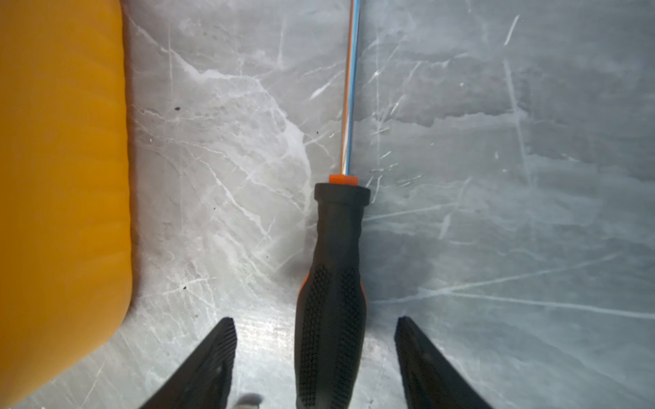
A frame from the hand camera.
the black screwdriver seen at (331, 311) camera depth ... 0.094 meters
